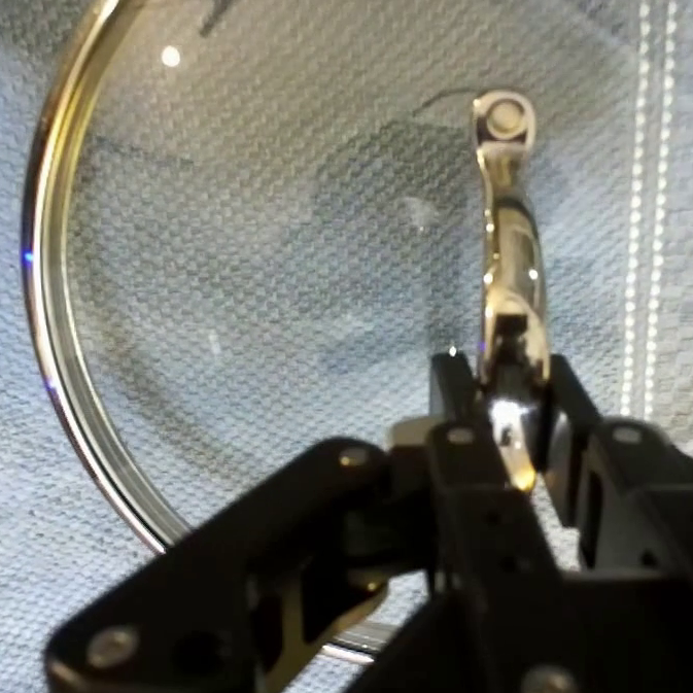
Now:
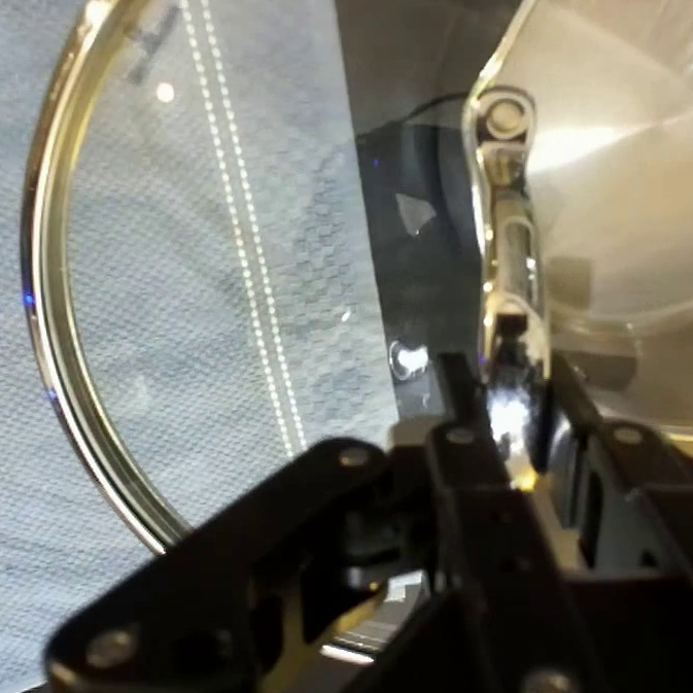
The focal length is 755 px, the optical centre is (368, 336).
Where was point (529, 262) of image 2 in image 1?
moved
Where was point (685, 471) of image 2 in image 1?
on the gripper
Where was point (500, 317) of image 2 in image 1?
moved
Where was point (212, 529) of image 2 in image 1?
on the gripper
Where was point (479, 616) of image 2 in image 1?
on the gripper
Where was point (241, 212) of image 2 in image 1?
[649, 122]
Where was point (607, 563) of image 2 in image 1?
on the gripper
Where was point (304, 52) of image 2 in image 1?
out of view
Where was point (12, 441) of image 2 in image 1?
[265, 428]
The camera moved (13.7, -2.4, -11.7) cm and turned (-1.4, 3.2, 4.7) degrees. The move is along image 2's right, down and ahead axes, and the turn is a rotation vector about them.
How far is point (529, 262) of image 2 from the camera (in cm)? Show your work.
Match in image 1: it moved, so can't triangulate
Depth ≈ 17.0 cm
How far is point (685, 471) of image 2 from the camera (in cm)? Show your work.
Match in image 1: it moves with the camera, so can't triangulate
Depth ≈ 12.1 cm
